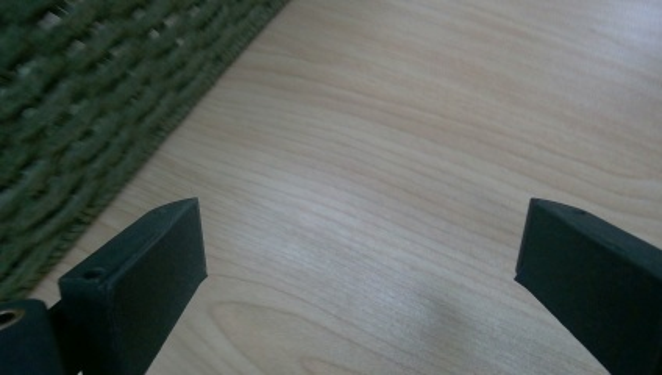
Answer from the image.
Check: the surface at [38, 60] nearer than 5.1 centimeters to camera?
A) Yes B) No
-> B
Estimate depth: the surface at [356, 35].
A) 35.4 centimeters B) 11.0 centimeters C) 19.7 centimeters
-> C
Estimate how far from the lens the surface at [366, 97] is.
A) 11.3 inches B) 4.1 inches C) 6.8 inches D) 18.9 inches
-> C
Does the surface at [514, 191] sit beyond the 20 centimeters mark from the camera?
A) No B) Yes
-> A
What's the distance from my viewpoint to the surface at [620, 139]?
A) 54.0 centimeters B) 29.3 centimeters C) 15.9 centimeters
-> C
